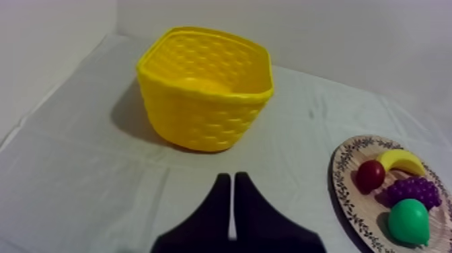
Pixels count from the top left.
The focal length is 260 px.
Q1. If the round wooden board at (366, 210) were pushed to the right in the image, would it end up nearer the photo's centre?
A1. no

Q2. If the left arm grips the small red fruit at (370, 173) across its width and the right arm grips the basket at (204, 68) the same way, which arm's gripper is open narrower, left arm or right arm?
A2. left arm

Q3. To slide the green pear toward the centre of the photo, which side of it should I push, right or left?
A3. right

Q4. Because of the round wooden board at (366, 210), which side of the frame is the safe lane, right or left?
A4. left

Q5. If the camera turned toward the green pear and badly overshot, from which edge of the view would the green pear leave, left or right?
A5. left

